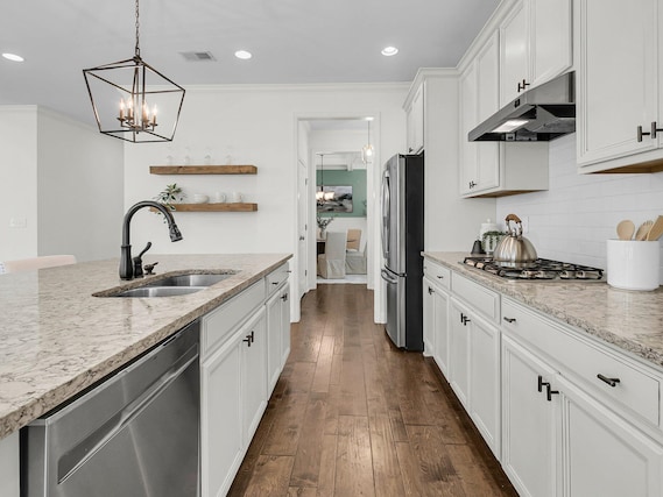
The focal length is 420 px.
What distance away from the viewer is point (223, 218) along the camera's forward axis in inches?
189

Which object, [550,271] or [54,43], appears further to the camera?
[54,43]

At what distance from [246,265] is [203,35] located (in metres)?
2.24

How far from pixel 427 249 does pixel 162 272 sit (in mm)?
2269

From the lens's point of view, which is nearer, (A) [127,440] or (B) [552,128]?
(A) [127,440]

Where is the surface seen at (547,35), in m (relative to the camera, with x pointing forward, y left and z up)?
(1.97, -1.02, 1.01)

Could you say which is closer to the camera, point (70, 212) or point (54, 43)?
point (54, 43)

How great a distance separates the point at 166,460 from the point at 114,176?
7.92m

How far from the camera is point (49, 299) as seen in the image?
4.35 ft

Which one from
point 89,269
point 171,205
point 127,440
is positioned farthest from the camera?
point 171,205

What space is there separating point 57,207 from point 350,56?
16.4 feet

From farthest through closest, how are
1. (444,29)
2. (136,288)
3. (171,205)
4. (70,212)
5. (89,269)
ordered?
(70,212), (171,205), (444,29), (89,269), (136,288)

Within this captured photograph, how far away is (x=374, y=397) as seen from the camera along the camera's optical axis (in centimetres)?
268

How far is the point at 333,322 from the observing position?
469cm

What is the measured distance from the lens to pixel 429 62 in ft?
13.3

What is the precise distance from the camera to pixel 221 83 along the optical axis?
4.61 m

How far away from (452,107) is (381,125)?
120 cm

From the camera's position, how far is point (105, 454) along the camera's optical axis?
2.62 ft

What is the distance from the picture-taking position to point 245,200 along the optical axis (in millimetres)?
4773

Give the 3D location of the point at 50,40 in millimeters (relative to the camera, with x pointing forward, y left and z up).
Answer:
(3609, 2419, 1797)

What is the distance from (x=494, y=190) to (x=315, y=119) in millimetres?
2523

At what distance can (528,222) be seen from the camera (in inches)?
115

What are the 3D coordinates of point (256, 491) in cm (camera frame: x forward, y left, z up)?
(172, 31, -101)
